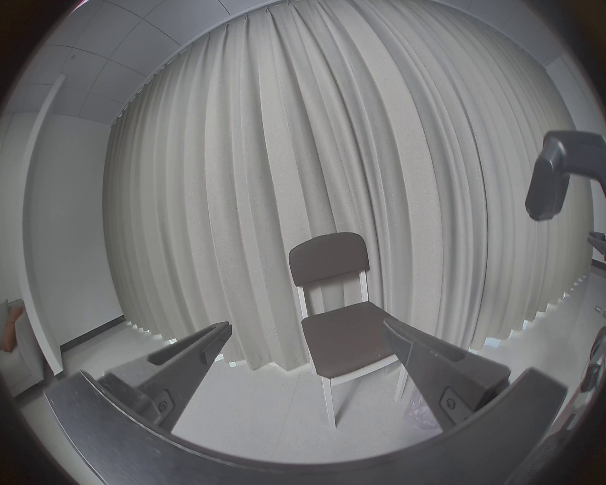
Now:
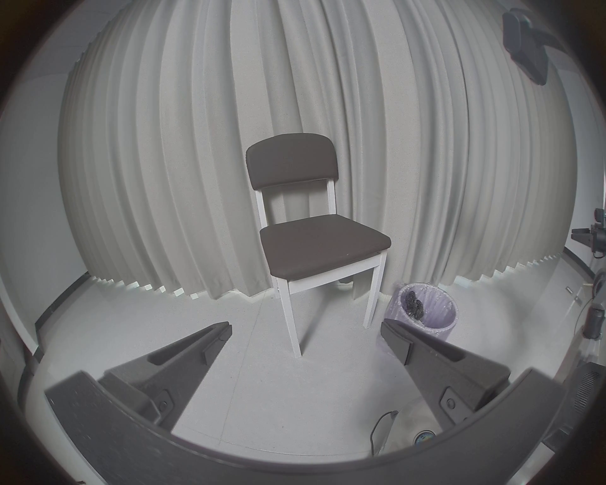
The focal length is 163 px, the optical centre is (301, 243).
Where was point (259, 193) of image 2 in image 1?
[301, 288]
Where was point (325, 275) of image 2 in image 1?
[360, 371]
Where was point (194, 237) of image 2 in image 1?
[240, 317]
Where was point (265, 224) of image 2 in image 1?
[306, 315]
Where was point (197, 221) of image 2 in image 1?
[243, 304]
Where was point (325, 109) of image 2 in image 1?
[354, 207]
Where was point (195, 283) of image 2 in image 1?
[235, 352]
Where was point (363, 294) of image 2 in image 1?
[395, 369]
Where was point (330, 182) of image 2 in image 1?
[362, 272]
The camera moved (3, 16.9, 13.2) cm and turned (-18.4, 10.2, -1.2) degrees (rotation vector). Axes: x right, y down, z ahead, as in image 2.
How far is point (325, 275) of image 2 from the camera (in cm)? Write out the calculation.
In image 1: (360, 371)
Lens distortion: too large to triangulate
Estimated depth: about 43.3 cm
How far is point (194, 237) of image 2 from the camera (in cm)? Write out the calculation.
In image 1: (240, 317)
Lens distortion: too large to triangulate
Estimated depth: about 75.2 cm
